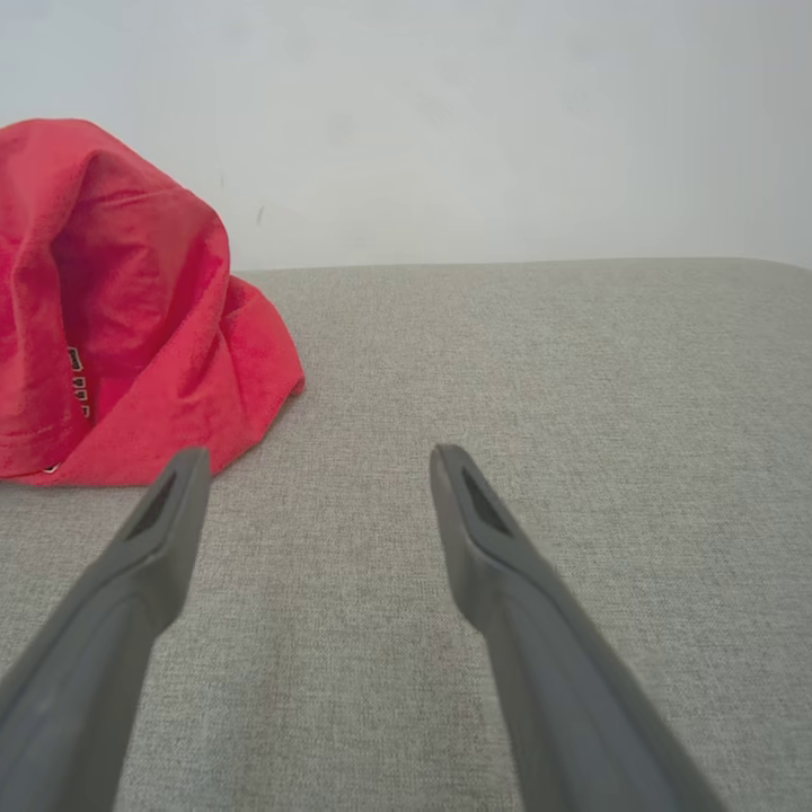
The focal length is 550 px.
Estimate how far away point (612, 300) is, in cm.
34.9
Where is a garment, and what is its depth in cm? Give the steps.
Position in the image: (68, 306)
Opposite edges: (37, 484), (169, 177)
Span in pixels = sqrt((169 - 37)^2 + (484 - 177)^2) = 334 px
Actual span ≈ 13.5 cm
Depth = focal length * actual span / span in pixels = 550 * 13.5 / 334 = 22.2 cm
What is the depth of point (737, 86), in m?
0.465
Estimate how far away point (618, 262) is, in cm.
42.2
